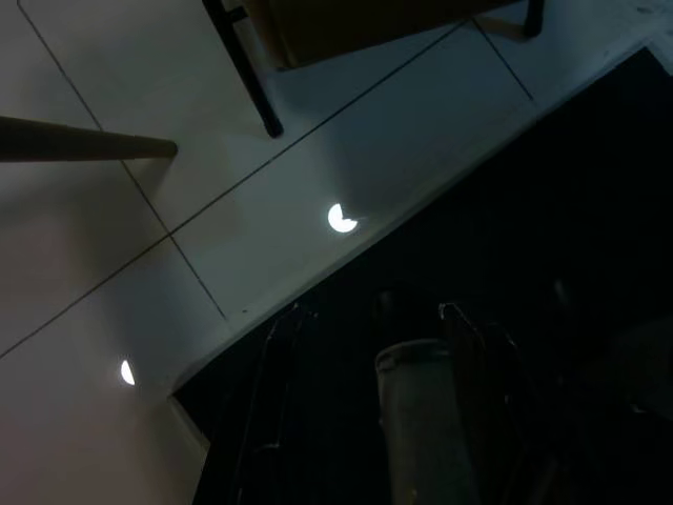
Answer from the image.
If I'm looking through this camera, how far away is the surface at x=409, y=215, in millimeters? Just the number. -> 679
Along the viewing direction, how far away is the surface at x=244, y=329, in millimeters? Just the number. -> 703
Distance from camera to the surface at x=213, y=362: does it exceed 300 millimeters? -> yes
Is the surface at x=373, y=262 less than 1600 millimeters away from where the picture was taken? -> yes
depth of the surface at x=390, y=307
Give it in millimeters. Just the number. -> 681
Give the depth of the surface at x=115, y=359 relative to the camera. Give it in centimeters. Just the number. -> 71.7
